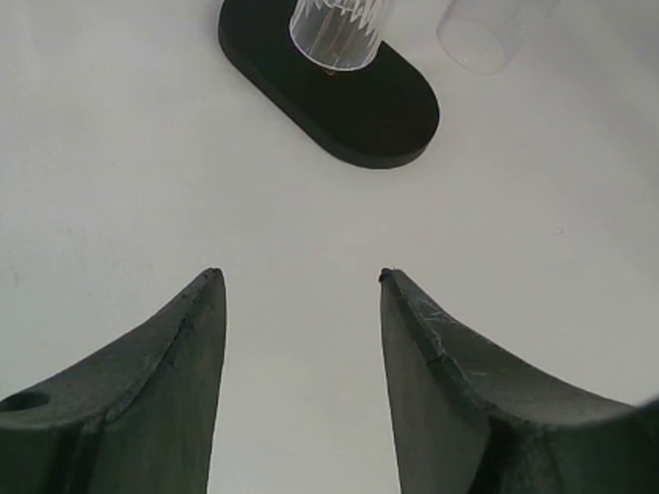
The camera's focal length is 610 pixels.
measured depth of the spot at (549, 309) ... 0.470 m
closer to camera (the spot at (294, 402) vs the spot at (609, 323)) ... the spot at (294, 402)
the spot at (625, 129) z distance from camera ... 0.583 m
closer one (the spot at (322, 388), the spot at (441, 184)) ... the spot at (322, 388)
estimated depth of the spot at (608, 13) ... 0.664 m
